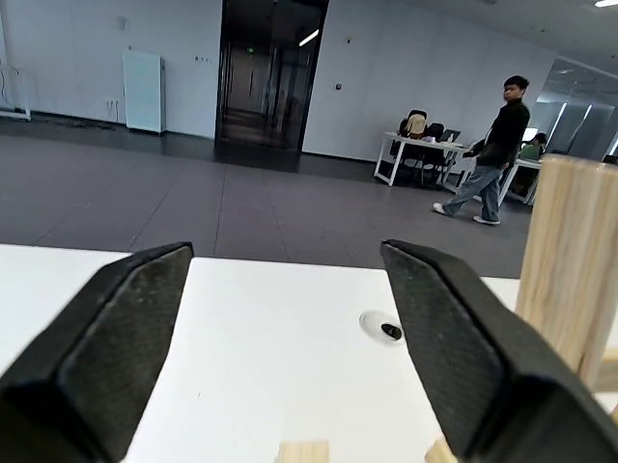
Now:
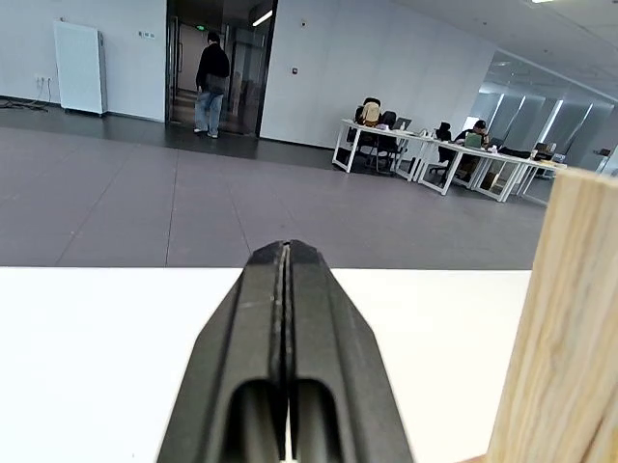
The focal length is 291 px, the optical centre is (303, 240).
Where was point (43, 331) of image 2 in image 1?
hidden
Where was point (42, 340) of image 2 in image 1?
hidden
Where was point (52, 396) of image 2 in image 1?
hidden
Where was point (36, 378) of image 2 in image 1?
hidden
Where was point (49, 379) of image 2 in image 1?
hidden
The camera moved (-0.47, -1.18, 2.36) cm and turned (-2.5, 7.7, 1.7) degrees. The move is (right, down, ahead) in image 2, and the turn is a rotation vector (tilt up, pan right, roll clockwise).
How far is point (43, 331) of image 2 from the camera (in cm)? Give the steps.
In image 1: hidden, so can't triangulate
Depth by eye ≈ 26.7 cm
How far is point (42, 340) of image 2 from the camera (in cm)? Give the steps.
In image 1: hidden, so can't triangulate
Depth by eye ≈ 25.8 cm
